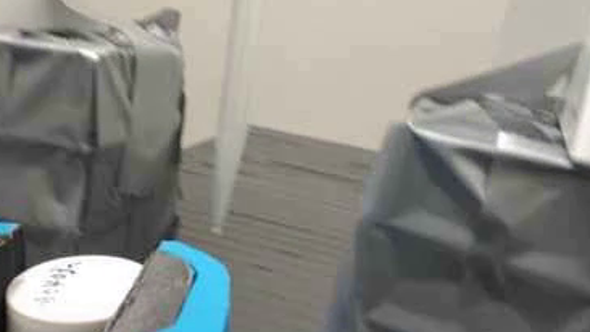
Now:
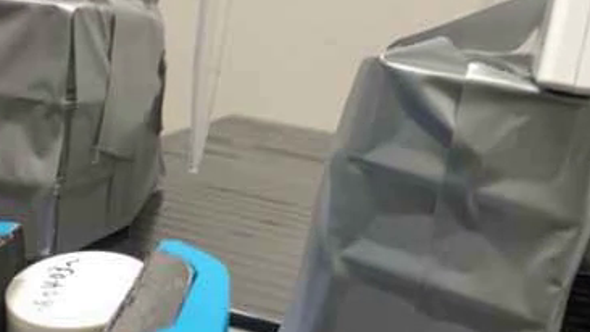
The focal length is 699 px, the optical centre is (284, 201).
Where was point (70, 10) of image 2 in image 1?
[93, 57]
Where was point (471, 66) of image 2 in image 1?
[501, 135]
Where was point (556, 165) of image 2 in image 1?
[589, 240]
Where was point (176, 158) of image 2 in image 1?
[194, 177]
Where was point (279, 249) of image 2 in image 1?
[298, 289]
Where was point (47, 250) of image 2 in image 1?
hidden
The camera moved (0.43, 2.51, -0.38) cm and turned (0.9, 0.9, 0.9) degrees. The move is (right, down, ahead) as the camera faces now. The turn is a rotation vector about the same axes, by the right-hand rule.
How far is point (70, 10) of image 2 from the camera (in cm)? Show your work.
Match in image 1: (93, 57)
Lens distortion: small
With the camera's turn undone = (93, 57) rotated by (-0.9, -0.9, -0.9) degrees = (80, 71)
Parallax in y = 71 - 10 = 61 px
Pixels from centre = 71 - 201 = -130 px
Depth = (focal length × move down - pixels from centre × move ahead) / parallax = (699 × 2.51 - (-130) × (-0.38)) / 61 = (1754.49 - 49.4) / 61 = 1705.09 / 61 = 28.0 cm
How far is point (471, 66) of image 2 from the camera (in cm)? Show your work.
Match in image 1: (501, 135)
Lens distortion: small
With the camera's turn undone = (501, 135) rotated by (-0.9, -0.9, -0.9) degrees = (488, 143)
Parallax in y = 143 - 66 = 77 px
Pixels from centre = 143 - 201 = -58 px
Depth = (focal length × move down - pixels from centre × move ahead) / parallax = (699 × 2.51 - (-58) × (-0.38)) / 77 = (1754.49 - 22.04) / 77 = 1732.45 / 77 = 22.5 cm
